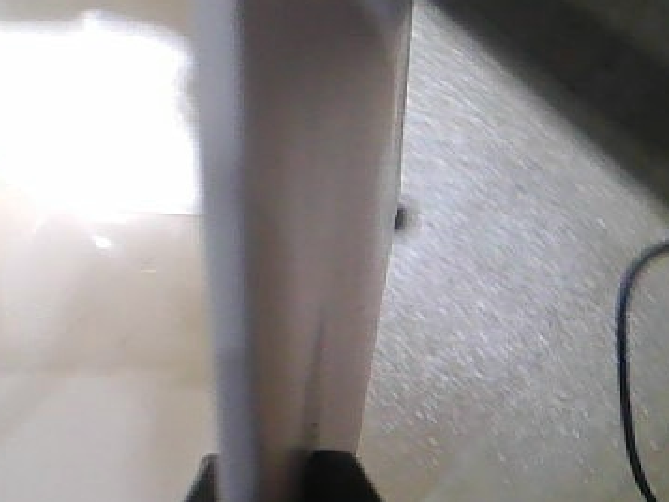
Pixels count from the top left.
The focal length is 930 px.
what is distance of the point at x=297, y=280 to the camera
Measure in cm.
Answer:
The depth is 13 cm.
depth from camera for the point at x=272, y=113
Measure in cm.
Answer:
Estimated at 11 cm.
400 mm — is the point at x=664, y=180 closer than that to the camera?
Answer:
nope
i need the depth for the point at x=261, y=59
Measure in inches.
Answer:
I'd say 4 in.
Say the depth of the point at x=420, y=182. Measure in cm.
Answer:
The point at x=420, y=182 sits about 80 cm away.
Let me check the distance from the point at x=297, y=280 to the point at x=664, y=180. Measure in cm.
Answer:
That's roughly 74 cm.
